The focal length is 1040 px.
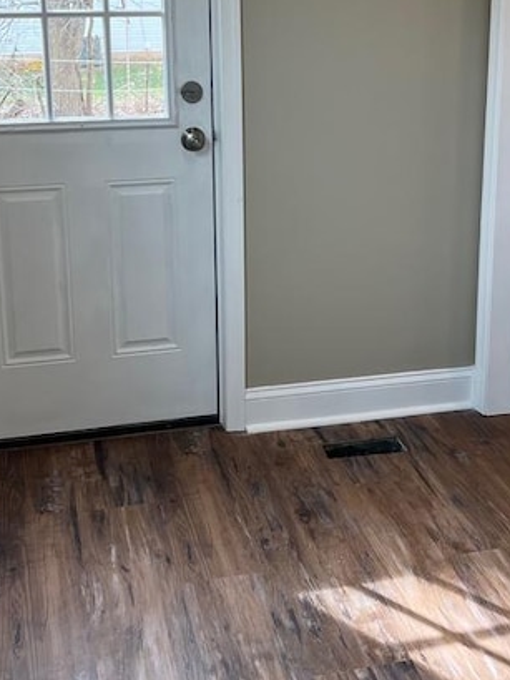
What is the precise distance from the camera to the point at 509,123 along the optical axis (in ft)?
10.0

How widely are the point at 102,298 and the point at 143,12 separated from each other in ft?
2.77

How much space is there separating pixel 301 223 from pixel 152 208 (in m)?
0.45

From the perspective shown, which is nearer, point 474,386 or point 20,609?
point 20,609

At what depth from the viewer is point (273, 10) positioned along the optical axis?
114 inches

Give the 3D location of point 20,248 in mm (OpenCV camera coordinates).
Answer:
(-672, -266, 3034)

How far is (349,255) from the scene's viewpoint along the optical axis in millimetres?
3200

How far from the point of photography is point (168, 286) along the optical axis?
317 centimetres

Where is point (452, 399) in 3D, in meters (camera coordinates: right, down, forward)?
(0.65, 0.19, 3.44)

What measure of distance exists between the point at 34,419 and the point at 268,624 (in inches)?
44.0

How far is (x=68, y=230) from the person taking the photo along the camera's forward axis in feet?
10.0

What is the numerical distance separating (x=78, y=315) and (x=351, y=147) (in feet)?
3.13

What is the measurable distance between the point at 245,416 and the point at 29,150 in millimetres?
1039

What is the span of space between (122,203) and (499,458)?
135 cm

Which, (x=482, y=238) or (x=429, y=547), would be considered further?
(x=482, y=238)

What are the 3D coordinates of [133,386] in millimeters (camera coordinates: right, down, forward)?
(-368, 137, 3252)

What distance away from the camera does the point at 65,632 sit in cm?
243

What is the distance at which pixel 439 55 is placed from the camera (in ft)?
10.0

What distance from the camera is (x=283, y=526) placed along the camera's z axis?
2.81 m

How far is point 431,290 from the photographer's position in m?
3.31

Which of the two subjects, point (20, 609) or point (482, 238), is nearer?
point (20, 609)
